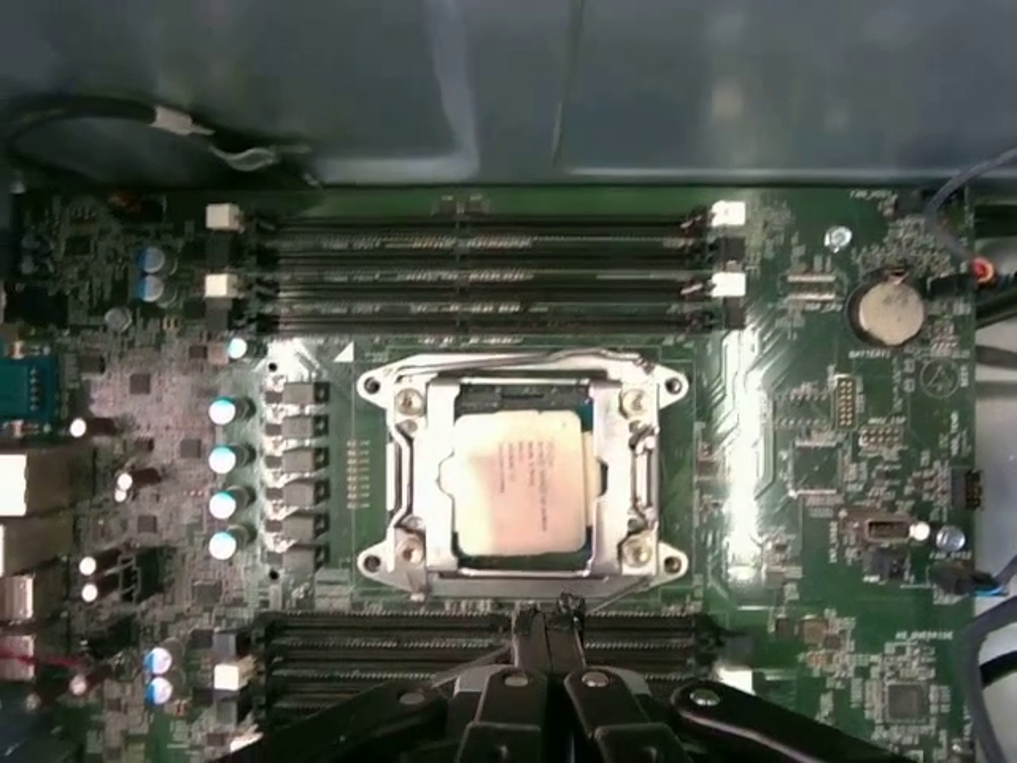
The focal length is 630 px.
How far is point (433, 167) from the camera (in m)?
0.19
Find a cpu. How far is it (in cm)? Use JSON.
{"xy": [520, 482], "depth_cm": 19.1}
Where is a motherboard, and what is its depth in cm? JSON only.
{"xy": [827, 461], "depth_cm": 19.9}
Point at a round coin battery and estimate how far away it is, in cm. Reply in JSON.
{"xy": [885, 312], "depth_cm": 19.3}
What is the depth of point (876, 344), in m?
0.20
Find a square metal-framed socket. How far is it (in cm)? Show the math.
Position in the image: (393, 479)
Endpoints: (386, 474), (658, 474)
Apparent size = 658 - 386 = 272 px
Actual size ≈ 8.4 cm
Depth = focal length × actual size / apparent size = 630 × 8.4 / 272 = 19.5 cm
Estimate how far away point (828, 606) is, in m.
0.20
